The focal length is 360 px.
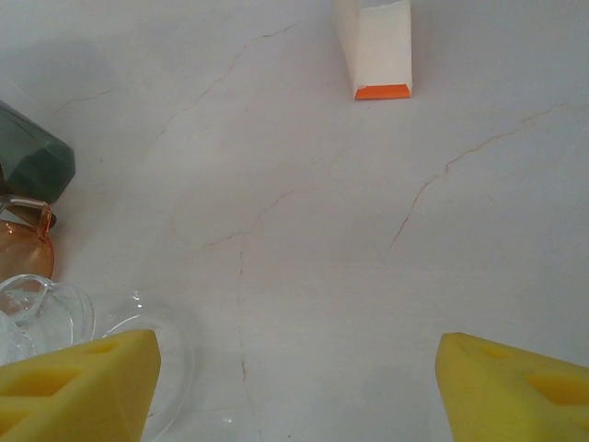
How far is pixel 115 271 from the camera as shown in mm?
328

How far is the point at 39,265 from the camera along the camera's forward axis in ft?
1.09

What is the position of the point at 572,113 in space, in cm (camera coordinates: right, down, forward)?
(23.1, -8.9, 29.5)

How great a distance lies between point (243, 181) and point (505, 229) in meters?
0.22

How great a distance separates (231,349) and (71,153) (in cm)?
28.9

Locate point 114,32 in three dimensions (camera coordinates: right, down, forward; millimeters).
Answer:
(-239, -253, 481)

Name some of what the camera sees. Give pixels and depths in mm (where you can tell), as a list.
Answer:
- carton (375,48)
- dark dripper (32,158): 345 mm

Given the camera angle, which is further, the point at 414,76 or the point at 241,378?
the point at 414,76

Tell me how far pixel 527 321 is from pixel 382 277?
10.0 centimetres

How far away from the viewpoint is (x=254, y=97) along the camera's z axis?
1.241 feet

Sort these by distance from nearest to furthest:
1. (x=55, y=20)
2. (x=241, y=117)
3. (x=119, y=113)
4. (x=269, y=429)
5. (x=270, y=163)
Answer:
1. (x=269, y=429)
2. (x=270, y=163)
3. (x=241, y=117)
4. (x=119, y=113)
5. (x=55, y=20)

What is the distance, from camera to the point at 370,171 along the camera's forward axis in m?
0.31

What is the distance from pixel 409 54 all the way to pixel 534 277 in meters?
0.21

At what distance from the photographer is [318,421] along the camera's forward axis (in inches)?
9.64

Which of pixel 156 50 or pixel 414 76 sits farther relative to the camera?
pixel 156 50

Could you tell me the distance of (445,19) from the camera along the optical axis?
0.36m

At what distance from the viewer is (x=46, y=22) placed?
52.8 cm

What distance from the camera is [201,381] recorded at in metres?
0.27
